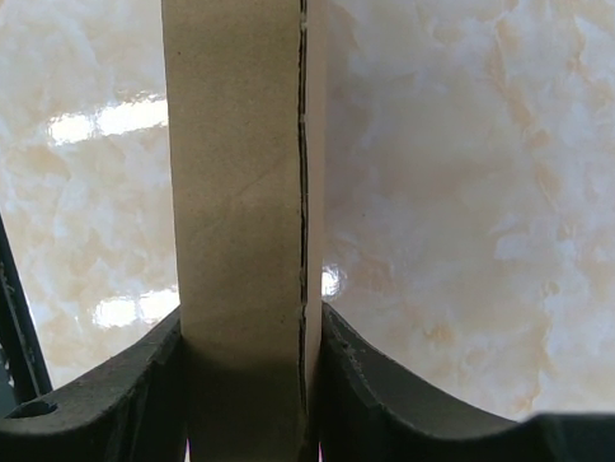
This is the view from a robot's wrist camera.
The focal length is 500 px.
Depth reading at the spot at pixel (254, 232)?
105 mm.

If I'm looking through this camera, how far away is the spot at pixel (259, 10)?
95 mm.

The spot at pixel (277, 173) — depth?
102 mm.

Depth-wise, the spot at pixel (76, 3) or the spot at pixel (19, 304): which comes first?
The spot at pixel (76, 3).

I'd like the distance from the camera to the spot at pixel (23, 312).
250 mm.

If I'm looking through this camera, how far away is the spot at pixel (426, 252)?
246 mm.

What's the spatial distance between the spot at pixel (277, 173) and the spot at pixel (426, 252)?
159 mm.

